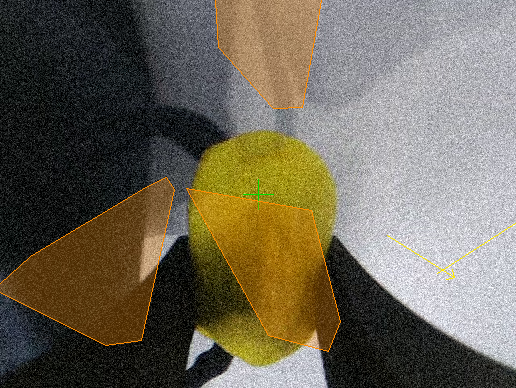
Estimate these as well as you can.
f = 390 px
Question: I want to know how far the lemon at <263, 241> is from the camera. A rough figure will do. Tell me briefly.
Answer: It's 10 centimetres away.

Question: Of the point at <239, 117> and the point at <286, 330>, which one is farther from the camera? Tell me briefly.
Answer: Looks like the point at <239, 117>.

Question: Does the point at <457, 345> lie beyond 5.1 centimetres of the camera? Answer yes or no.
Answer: yes

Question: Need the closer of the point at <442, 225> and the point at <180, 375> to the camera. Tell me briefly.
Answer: The point at <180, 375> is closest.

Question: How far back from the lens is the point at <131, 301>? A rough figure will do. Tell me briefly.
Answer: Somewhere near 8 centimetres.

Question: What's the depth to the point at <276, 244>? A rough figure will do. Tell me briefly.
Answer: It's roughly 10 centimetres from the lens.

